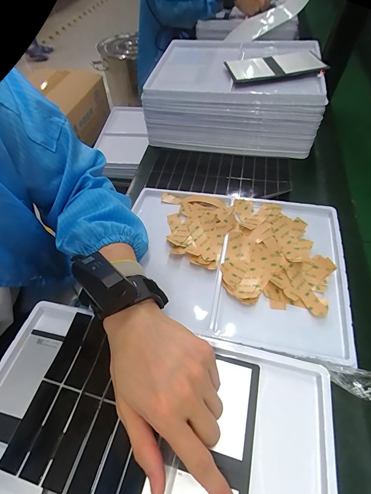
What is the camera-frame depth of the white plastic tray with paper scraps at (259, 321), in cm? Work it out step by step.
Opposite edges: (143, 267), (347, 286)
Actual size across the view ≈ 30.0 cm
Apparent size = √((347 − 143)² + (286 − 267)²) = 205 px
Focal length ≈ 260 px
Distance from the camera = focal length × actual size ÷ apparent size = 260 × 30.0 ÷ 205 = 38.0 cm
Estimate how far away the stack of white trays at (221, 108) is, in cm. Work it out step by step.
Opposite edges: (141, 99), (327, 99)
Actual size across the view ≈ 40.5 cm
Apparent size = 327 − 141 = 186 px
Distance from the camera = focal length × actual size ÷ apparent size = 260 × 40.5 ÷ 186 = 56.6 cm
